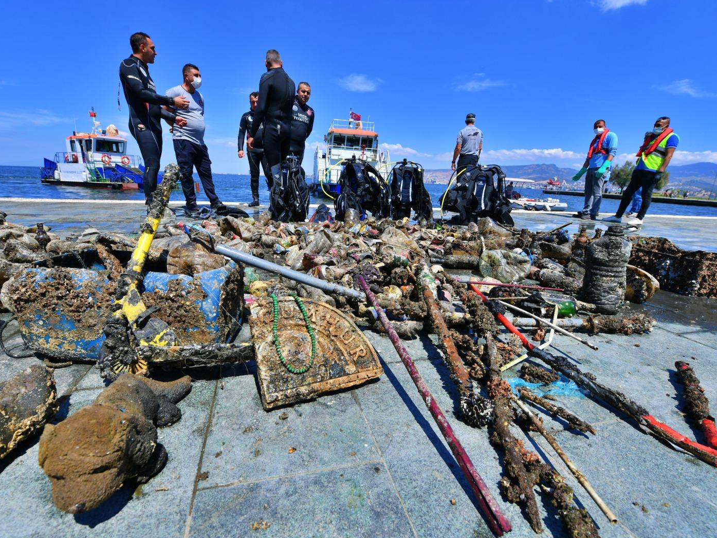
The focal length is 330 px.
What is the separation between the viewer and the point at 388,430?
1.81 m

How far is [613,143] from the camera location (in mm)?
9136

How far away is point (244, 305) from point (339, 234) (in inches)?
107

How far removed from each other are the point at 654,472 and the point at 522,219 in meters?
10.2

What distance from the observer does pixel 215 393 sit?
6.58 feet

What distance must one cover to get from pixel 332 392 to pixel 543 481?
1155 millimetres

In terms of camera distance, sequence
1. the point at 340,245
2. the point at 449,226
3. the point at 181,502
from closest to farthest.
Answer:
1. the point at 181,502
2. the point at 340,245
3. the point at 449,226

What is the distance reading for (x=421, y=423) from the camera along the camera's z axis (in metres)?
1.89

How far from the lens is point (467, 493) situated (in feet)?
4.88

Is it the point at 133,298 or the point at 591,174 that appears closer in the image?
the point at 133,298

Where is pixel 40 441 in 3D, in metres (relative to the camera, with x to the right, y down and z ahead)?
(-1.10, 0.60, 1.09)

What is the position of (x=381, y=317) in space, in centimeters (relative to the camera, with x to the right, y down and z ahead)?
(16, 35, 239)

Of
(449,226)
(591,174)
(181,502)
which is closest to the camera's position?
(181,502)

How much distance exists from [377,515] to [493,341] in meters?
1.55

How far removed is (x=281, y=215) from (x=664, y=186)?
88.8 metres

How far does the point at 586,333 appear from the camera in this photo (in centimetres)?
315

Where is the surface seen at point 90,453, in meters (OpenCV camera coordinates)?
(-0.99, 0.68, 1.17)

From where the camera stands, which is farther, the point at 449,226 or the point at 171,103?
the point at 449,226

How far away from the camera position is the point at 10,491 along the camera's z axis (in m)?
1.30

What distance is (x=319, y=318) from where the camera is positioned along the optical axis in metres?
2.25

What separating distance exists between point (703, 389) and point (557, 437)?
4.18 feet

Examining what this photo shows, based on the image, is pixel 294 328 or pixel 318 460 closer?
pixel 318 460

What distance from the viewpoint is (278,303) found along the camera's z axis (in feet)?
7.28
